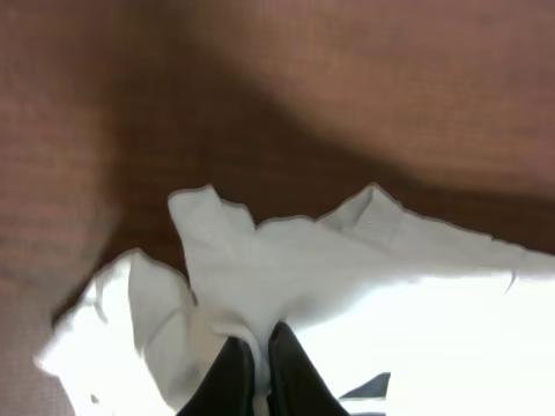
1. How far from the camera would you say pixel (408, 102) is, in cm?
25.9
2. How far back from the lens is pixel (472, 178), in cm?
27.8
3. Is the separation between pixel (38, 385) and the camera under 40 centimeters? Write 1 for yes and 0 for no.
1
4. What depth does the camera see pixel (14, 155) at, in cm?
18.4
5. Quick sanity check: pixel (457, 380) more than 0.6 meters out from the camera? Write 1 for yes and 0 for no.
0
